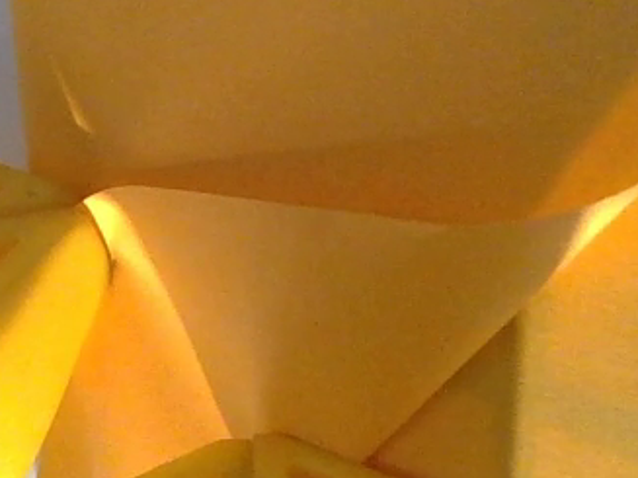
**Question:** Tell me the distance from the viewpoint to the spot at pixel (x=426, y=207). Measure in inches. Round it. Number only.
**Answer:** 3

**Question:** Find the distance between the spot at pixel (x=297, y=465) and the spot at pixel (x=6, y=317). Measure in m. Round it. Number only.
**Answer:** 0.04

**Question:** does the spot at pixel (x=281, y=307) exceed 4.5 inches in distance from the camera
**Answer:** no

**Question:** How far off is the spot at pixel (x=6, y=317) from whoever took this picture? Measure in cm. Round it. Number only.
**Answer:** 9

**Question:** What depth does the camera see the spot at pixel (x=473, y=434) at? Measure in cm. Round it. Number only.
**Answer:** 8

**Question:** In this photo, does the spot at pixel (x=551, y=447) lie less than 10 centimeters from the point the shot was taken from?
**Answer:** yes

